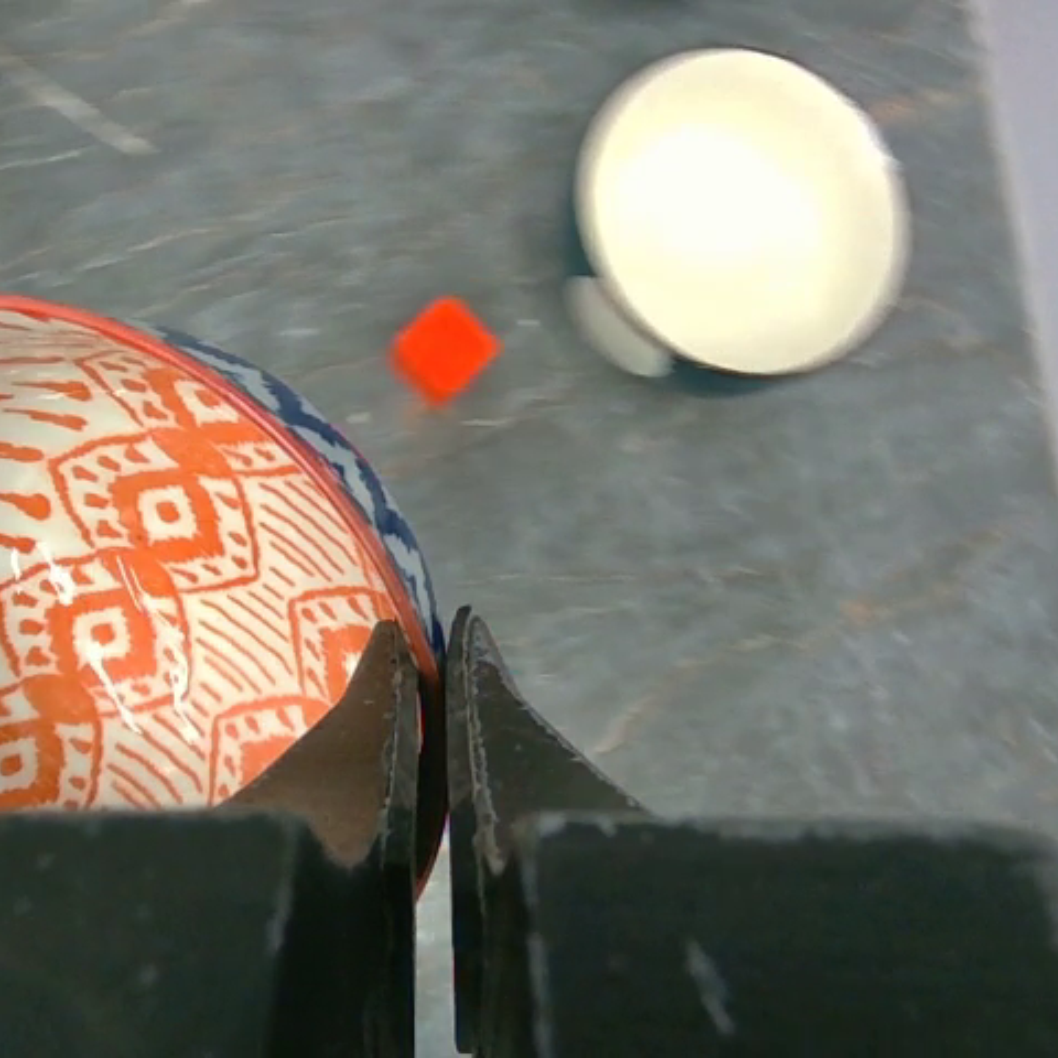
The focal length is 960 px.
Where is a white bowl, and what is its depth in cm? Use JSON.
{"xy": [741, 197], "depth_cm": 31.0}
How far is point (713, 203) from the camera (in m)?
0.31
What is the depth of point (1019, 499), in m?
0.38
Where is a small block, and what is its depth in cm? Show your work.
Location: (441, 342)
Edges: (409, 383), (475, 318)
Apparent size = sqrt((475 - 409)**2 + (383 - 318)**2) = 93 px
Physical size ~ 3.1 cm
Depth = focal length * physical size / apparent size = 960 * 3.1 / 93 = 32.0 cm
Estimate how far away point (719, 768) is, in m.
0.34
